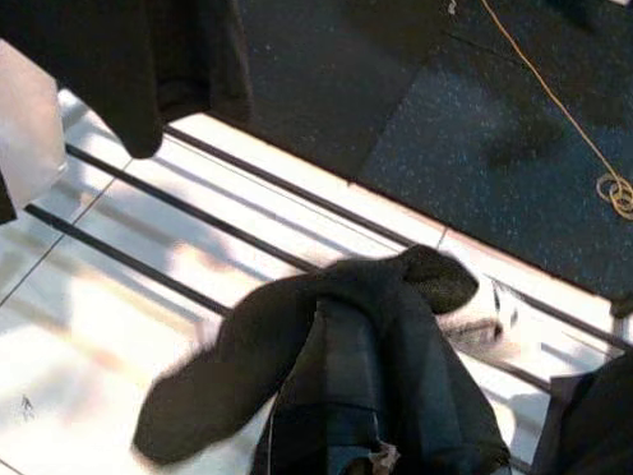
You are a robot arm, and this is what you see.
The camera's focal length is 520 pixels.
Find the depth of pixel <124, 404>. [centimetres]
72.5 cm
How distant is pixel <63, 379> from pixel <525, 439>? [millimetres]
666 mm
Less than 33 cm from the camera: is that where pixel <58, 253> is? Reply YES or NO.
NO
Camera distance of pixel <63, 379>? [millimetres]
732 mm
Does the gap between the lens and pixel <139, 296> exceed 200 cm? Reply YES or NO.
NO
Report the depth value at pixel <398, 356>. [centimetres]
7.5 cm
